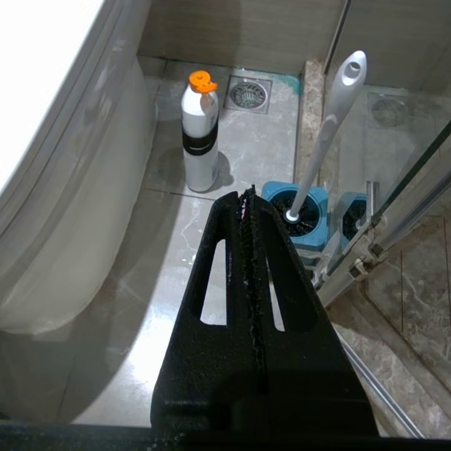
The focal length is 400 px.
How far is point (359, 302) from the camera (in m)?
0.66
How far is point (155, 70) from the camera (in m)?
0.94
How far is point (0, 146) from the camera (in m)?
0.32
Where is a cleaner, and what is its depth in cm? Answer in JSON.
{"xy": [201, 101], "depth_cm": 58.1}
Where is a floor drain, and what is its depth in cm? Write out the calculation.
Location: (248, 91)
Edge pixels: (228, 91), (268, 97)
Apparent span = sqrt((268 - 228)^2 + (97 - 91)^2) = 40 px
Real span: about 9.2 cm
Distance from the camera = focal length * real span / apparent span = 400 * 9.2 / 40 = 92.0 cm
